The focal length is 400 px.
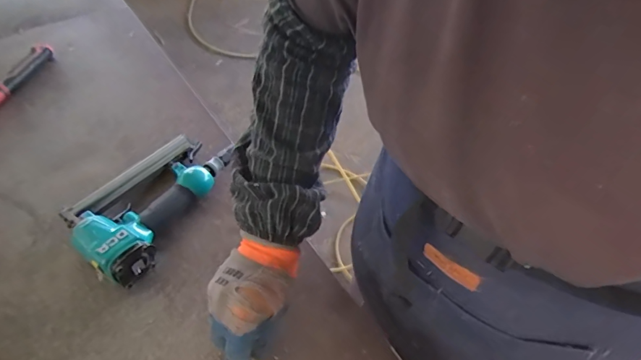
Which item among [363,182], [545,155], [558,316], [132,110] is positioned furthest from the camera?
[363,182]

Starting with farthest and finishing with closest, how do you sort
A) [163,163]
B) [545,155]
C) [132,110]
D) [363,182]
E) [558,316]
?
[363,182] > [132,110] > [163,163] > [558,316] > [545,155]

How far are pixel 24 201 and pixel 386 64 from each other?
61.4 cm

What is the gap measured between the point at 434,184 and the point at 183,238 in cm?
38.3

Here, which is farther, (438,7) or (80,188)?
(80,188)

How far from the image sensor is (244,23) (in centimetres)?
242.4

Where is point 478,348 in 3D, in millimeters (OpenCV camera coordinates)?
(180, 192, 460)

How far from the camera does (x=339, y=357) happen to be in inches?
18.93

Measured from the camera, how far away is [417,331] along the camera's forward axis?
1.802ft

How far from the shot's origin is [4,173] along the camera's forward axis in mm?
641

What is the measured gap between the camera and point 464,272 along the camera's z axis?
38.5 cm

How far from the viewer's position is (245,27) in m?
2.424

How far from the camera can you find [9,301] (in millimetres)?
521

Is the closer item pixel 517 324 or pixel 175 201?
pixel 517 324

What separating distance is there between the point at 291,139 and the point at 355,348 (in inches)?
10.49

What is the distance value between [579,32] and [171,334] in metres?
0.491

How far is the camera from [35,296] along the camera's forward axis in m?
0.521

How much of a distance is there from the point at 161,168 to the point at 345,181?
811mm

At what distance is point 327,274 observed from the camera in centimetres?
53.5

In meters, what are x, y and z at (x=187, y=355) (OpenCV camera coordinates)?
(-0.156, 0.205, 0.472)

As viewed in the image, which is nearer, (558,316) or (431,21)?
(431,21)

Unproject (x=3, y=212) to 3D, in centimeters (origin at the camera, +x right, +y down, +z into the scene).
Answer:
(-47.6, 4.8, 60.6)

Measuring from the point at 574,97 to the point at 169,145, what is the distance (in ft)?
1.904
